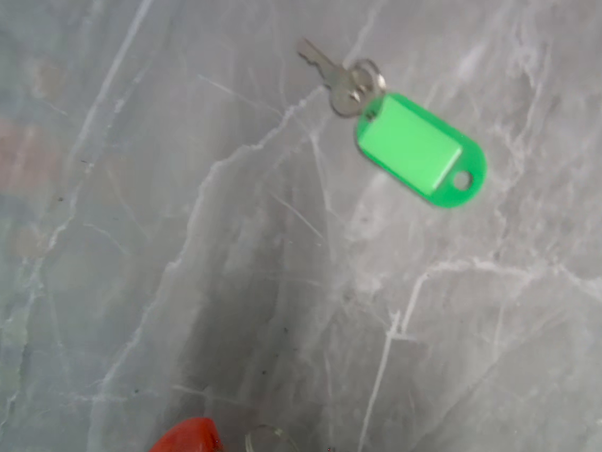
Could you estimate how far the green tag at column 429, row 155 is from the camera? 11.9cm
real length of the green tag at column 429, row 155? 4.9cm
